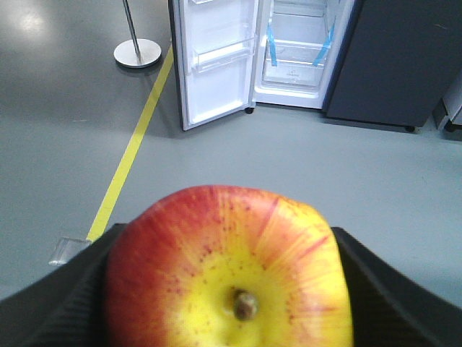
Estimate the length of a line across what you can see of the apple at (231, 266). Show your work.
Physical size ≈ 6.0 cm
Edges: (107, 266), (341, 266)
Apparent size = 341 − 107 = 234 px
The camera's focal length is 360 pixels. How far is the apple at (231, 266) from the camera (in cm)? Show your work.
Distance from the camera = focal length × physical size / apparent size = 360 × 6.0 / 234 = 9.2 cm
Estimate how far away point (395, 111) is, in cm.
171.0
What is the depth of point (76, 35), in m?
2.29
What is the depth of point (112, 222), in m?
1.40
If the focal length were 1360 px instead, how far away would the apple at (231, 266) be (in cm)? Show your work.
Distance from the camera = focal length × physical size / apparent size = 1360 × 6.0 / 234 = 34.9 cm
